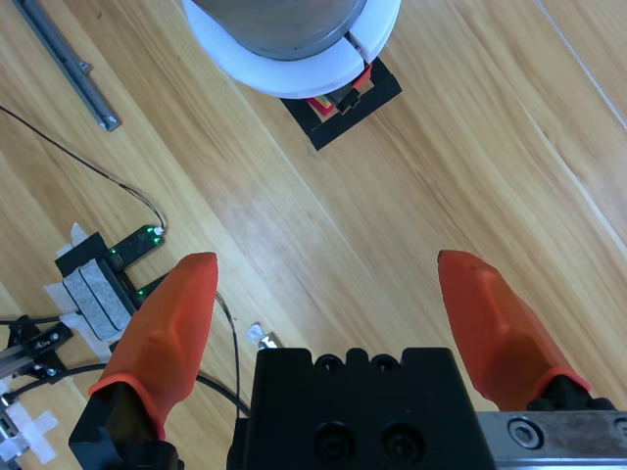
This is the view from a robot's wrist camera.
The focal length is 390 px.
Can you tell how far the spot at pixel (517, 112) is from the camera, in inches?
14.6 inches.
Find the distance between the spot at pixel (586, 224) and the camera. Answer in inches.
14.7 inches.
Distance of the metal rail seen at (65, 58) from the lens, in inches?
14.5 inches.
what is distance of the spot at pixel (10, 308) to the camera
Answer in inches.
15.5 inches.
Camera-to-spot at pixel (303, 314) range, in inches?
15.2 inches.
What's the depth of the spot at pixel (168, 187) in this frame, in inches?
15.1 inches.
Along the viewing direction, how far away is the spot at pixel (79, 390), in inches?
15.5 inches.
I need to know: is the spot at pixel (42, 211) over 10 inches from the camera? (Y/N)
Y.
